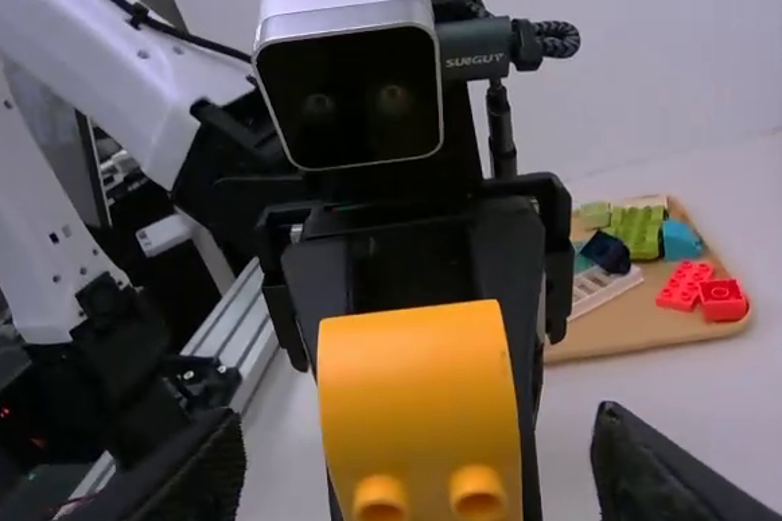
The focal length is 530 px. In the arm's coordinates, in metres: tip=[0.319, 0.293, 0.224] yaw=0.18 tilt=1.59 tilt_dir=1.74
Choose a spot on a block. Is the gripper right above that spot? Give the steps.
Block: at (416, 384)
Going straight down, the gripper lands at: (416, 434)
Gap right in the image ≈ 0.004 m
Gap up in the image ≈ -0.004 m
Image right, in the arm's axes = (cos(yaw), sin(yaw)) = (cos(0.18), sin(0.18)) = (0.984, 0.179)
Image up, in the arm's axes = (-sin(yaw), cos(yaw)) = (-0.179, 0.984)
Move = gap right · image right + gap up · image up = 0.004 · (0.984, 0.179) + (-0.004) · (-0.179, 0.984) = (0.005, -0.003) m
New position = tip + move = (0.319, 0.293) + (0.005, -0.003) = (0.324, 0.290) m
Distance to move = √(0.005² + (-0.003)²) = 0.006 m
Lined up (within 0.02 m)? 0.006 < 0.02, so yes
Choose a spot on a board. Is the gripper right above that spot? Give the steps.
Board: at (626, 333)
Going straight down, the gripper lands at: (416, 434)
Gap right in the image ≈ 0.124 m
Gap up in the image ≈ 0.324 m
Image right, in the arm's axes = (cos(yaw), sin(yaw)) = (cos(0.18), sin(0.18)) = (0.984, 0.179)
Image up, in the arm's axes = (-sin(yaw), cos(yaw)) = (-0.179, 0.984)
Move = gap right · image right + gap up · image up = 0.124 · (0.984, 0.179) + 0.324 · (-0.179, 0.984) = (0.064, 0.341) m
New position = tip + move = (0.319, 0.293) + (0.064, 0.341) = (0.383, 0.634) m
Distance to move = √(0.064² + 0.341²) = 0.347 m
Lined up (within 0.02 m)? 0.347 ≥ 0.02, so no
